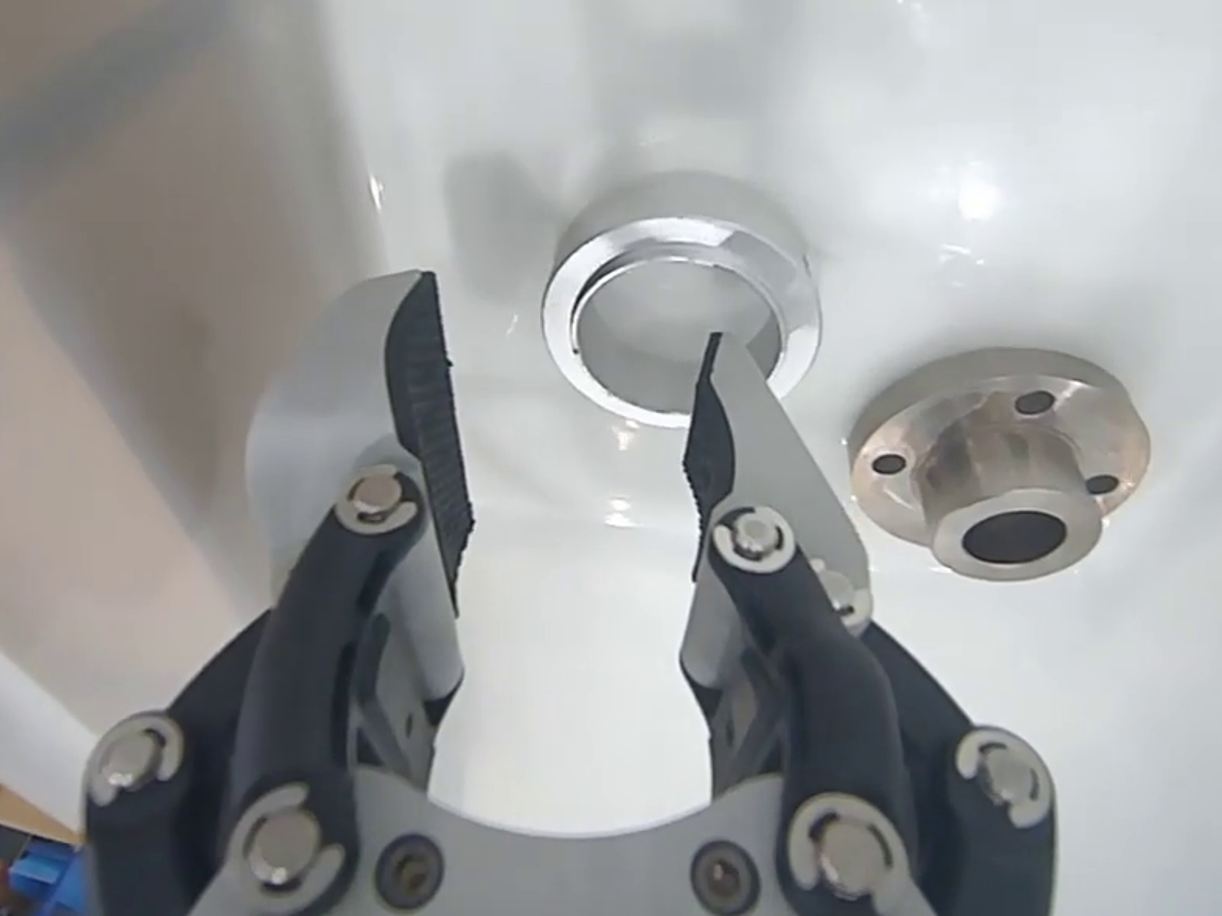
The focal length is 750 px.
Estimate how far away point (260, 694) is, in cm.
7.1
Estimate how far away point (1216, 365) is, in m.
0.130
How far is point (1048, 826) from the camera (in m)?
0.065
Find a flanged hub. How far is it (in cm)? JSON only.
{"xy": [1002, 460], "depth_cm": 13.2}
